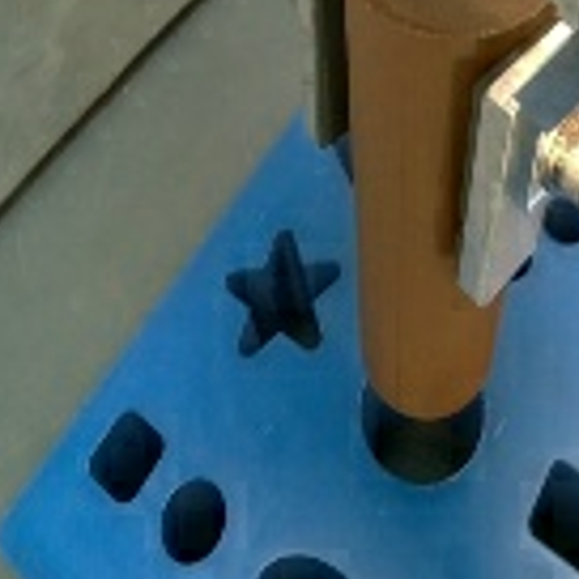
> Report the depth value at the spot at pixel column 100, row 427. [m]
0.251 m
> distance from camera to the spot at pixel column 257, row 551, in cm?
21.8 cm
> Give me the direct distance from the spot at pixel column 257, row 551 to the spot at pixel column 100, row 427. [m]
0.072 m
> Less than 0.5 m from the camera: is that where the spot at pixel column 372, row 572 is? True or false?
true
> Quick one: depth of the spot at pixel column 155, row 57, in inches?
16.5 in
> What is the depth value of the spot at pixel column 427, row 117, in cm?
12.9 cm
